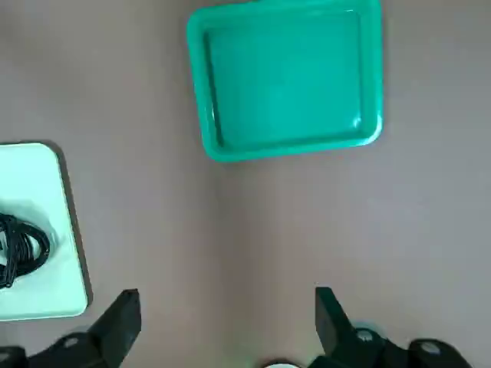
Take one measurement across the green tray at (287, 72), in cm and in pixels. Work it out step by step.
True size ≈ 33.5 cm
Edge pixels: (195, 87), (381, 64)
Apparent size = √((381 - 195)² + (87 - 64)²) = 187 px
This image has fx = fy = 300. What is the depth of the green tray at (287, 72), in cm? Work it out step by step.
Depth = focal length × true size / apparent size = 300 × 33.5 / 187 = 53.7 cm
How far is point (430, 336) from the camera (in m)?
0.673
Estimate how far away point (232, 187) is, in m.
0.593
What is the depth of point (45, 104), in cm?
55.4
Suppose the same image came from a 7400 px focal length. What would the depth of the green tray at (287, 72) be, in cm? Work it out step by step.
Depth = focal length × true size / apparent size = 7400 × 33.5 / 187 = 1325.7 cm
